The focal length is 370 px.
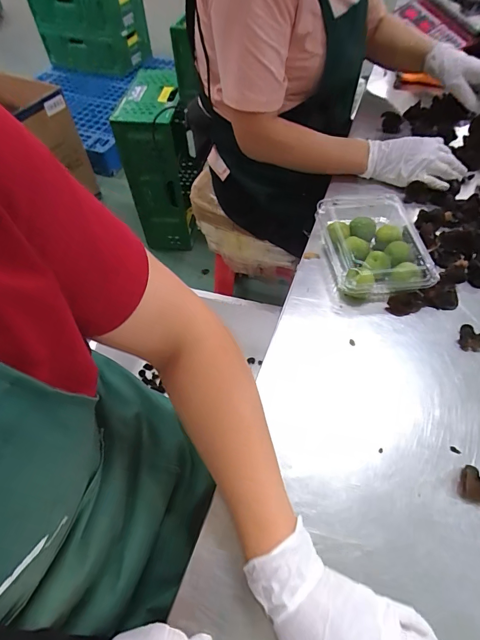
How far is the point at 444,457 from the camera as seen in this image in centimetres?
39.1

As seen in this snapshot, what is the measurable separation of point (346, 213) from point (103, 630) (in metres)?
0.587

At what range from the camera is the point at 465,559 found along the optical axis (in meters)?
0.341

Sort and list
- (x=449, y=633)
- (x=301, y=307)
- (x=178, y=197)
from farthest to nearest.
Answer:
1. (x=178, y=197)
2. (x=301, y=307)
3. (x=449, y=633)

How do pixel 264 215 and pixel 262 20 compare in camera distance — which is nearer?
pixel 262 20

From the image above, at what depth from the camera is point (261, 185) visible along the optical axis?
2.733ft

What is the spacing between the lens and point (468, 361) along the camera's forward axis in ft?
1.511

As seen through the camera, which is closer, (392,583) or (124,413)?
(392,583)

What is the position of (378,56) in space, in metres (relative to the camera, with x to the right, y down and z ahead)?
(0.347, -0.659, 0.930)

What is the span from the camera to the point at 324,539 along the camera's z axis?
1.139 ft

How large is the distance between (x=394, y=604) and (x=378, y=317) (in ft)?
1.007

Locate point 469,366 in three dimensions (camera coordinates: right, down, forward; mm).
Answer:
(283, 57, 459)

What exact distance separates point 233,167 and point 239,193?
0.223 feet

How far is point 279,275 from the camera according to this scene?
1.119 m

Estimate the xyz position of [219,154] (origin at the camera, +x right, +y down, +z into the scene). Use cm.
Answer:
(-4.8, -38.1, 85.3)

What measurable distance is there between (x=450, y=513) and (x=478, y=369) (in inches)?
7.16

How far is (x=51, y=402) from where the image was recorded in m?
0.226

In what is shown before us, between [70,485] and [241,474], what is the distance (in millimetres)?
131

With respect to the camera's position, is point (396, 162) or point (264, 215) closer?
point (396, 162)

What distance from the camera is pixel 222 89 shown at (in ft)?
2.260

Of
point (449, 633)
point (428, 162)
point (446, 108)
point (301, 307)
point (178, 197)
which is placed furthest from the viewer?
point (178, 197)

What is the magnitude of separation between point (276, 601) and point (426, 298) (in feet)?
1.285

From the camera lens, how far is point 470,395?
0.437m
